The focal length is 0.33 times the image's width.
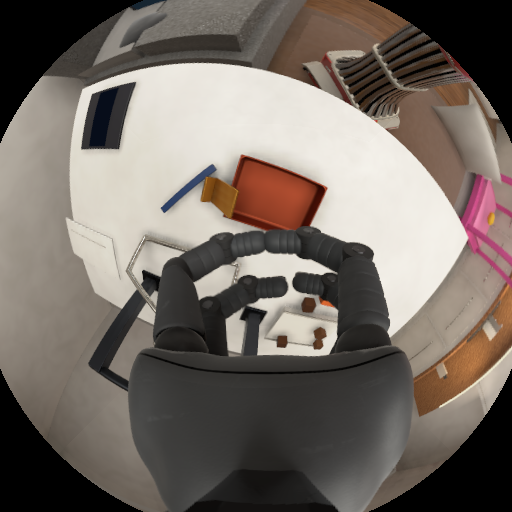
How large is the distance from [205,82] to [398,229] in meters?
0.551

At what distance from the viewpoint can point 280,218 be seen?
1.102ft

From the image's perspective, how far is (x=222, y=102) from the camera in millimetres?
219

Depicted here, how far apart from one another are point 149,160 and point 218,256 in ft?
1.159

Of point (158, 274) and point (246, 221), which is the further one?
point (158, 274)

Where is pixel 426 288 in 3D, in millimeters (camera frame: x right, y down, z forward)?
(681, 130, 417)

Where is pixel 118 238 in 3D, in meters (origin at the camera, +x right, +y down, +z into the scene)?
(-0.418, -0.053, 0.391)

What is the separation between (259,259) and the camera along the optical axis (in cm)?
39.5

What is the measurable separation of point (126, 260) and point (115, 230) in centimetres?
10.6

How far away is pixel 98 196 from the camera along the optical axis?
31.9 centimetres

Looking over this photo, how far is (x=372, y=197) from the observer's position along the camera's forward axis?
0.958 ft

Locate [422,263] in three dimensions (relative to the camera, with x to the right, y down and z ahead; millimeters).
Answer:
(550, 25, 362)

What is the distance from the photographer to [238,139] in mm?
260

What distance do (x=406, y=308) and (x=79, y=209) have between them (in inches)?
51.31

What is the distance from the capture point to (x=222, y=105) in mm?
222

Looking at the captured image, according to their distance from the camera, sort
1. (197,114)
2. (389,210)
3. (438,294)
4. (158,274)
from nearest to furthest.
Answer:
(197,114), (389,210), (158,274), (438,294)

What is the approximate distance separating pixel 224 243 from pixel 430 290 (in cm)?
83.0

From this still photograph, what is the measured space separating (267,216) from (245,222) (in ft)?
0.177

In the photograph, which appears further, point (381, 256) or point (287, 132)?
point (381, 256)

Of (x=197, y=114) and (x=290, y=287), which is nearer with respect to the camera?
(x=197, y=114)

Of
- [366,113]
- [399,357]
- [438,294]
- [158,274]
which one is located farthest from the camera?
[438,294]

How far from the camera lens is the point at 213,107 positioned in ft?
0.736

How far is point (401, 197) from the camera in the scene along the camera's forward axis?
0.278m
